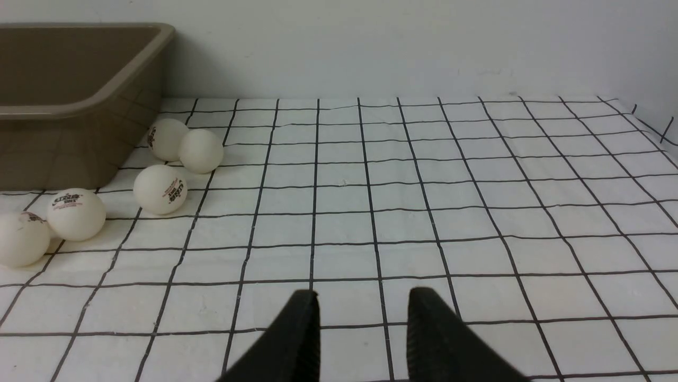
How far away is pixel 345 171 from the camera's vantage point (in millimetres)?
449

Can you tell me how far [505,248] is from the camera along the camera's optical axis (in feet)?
1.18

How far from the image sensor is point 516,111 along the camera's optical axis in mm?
550

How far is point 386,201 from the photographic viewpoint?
16.13 inches

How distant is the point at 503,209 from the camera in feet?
1.31

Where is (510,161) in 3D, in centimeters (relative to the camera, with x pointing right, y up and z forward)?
(15.4, 3.7, 46.2)

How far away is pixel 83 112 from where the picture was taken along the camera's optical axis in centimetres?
35.7

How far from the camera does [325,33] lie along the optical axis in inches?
21.22

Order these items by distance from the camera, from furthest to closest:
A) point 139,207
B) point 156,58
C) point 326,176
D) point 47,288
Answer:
1. point 156,58
2. point 326,176
3. point 139,207
4. point 47,288

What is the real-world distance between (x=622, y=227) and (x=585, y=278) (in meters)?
0.08

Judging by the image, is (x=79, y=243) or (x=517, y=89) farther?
(x=517, y=89)

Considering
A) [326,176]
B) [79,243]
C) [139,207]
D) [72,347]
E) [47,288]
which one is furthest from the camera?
[326,176]

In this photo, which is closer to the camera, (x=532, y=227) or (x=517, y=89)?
(x=532, y=227)

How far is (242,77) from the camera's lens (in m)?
0.57

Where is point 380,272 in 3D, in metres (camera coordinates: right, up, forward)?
(0.022, -0.052, 0.341)

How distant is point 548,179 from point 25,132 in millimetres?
438

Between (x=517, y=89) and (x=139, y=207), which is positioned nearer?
(x=139, y=207)

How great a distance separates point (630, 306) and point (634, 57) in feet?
1.20

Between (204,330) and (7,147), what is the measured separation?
239mm

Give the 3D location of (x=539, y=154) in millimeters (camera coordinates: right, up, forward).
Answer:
(187, 44, 473)

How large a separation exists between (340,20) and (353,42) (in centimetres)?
2.8

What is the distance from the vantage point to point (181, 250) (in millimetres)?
361

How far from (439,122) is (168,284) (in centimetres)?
33.3
